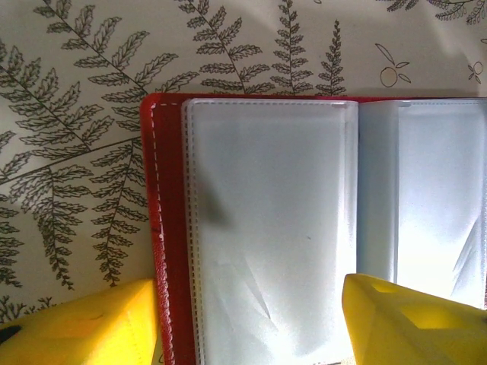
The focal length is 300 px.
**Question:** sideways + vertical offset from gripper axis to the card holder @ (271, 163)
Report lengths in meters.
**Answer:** right by 0.006 m, up by 0.037 m

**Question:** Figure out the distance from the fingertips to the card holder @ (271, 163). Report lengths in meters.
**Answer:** 0.041 m

